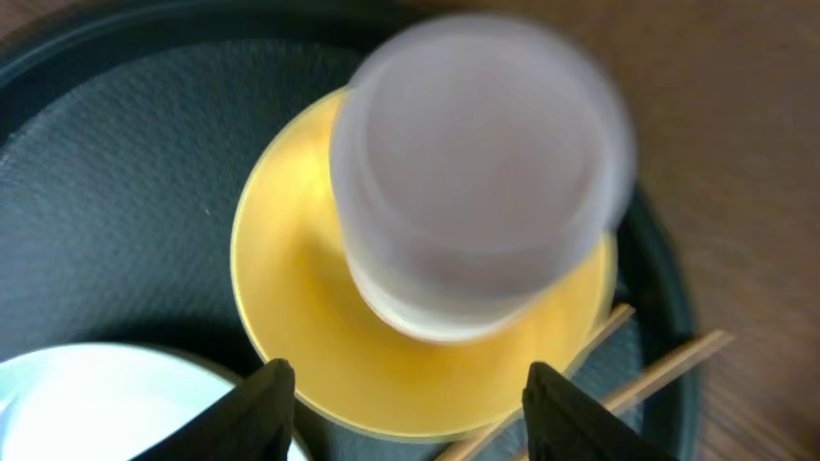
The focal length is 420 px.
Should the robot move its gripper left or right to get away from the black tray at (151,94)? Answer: right
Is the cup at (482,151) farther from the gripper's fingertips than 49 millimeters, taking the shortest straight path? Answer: Yes.
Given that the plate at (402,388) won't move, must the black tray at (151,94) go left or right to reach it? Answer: right
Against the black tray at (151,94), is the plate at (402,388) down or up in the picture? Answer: down
